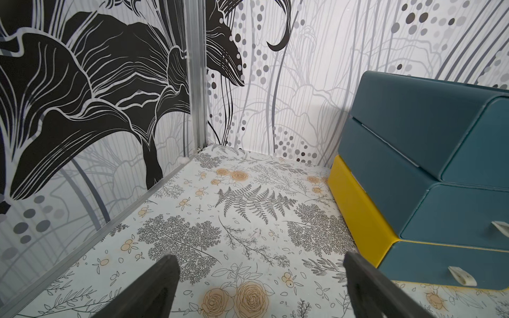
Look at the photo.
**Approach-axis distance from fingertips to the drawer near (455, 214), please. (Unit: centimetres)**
7.3

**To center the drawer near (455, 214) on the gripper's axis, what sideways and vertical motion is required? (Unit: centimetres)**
19.8 right; 3.8 down

